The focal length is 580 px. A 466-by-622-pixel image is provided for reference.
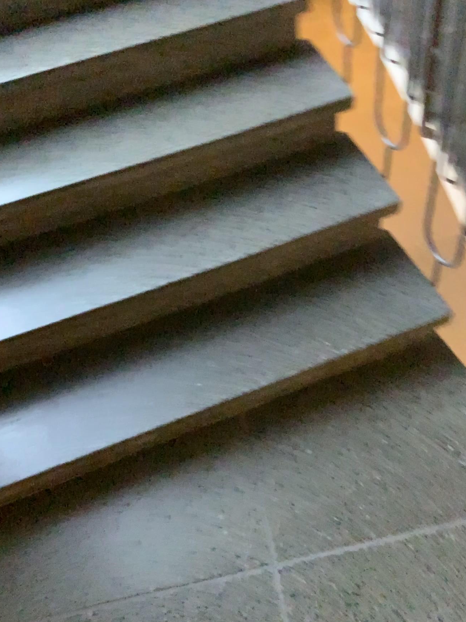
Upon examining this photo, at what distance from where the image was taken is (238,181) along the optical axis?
170cm

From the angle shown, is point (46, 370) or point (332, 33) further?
point (332, 33)

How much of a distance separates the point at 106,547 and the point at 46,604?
0.17 meters

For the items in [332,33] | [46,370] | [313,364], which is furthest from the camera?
[332,33]

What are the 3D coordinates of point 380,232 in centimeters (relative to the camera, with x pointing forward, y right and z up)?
(164, 42, 22)

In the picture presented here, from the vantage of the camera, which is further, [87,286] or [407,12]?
[87,286]

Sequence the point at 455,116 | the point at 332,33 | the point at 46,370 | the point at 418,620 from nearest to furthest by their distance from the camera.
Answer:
1. the point at 418,620
2. the point at 46,370
3. the point at 332,33
4. the point at 455,116

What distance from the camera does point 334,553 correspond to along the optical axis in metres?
1.29

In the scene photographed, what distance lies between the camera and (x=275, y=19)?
174cm

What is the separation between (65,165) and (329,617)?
4.27 ft

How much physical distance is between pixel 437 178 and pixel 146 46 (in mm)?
904

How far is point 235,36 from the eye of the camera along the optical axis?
1.70 m

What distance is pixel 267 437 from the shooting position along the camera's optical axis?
4.91ft

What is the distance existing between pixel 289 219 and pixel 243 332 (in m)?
0.33

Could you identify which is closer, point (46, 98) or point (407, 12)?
point (407, 12)

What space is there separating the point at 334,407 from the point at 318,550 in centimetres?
37

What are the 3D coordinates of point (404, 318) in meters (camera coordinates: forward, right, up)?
(1.50, 0.45, -0.02)

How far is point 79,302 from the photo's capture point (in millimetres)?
1491

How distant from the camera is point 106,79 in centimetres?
169

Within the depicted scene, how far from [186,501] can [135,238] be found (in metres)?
0.72

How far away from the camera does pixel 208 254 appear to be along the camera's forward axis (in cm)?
152

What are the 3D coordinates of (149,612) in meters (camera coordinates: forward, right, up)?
(1.28, -0.19, -0.67)

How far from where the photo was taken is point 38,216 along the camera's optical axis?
1614 millimetres
